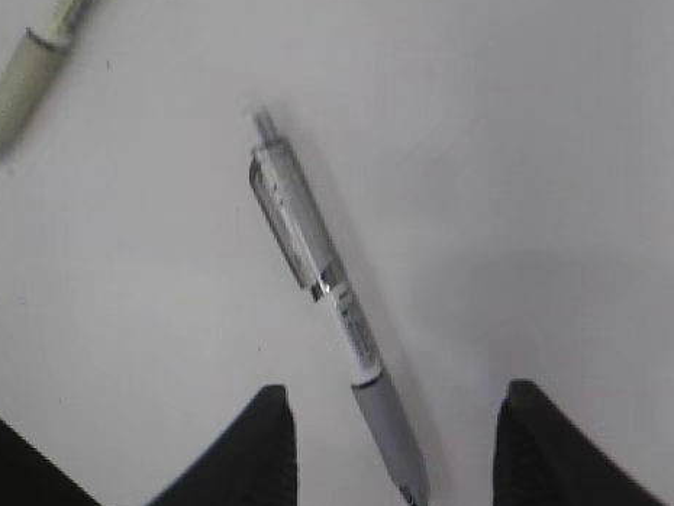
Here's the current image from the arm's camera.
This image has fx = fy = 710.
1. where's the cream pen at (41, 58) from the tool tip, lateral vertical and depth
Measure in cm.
10.7 cm to the left, then 3.6 cm up, then 13.3 cm forward
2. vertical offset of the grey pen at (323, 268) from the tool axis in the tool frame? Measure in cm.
2.7 cm down
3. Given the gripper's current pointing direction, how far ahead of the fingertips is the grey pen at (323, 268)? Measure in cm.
11.1 cm
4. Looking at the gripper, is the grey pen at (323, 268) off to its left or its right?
Left
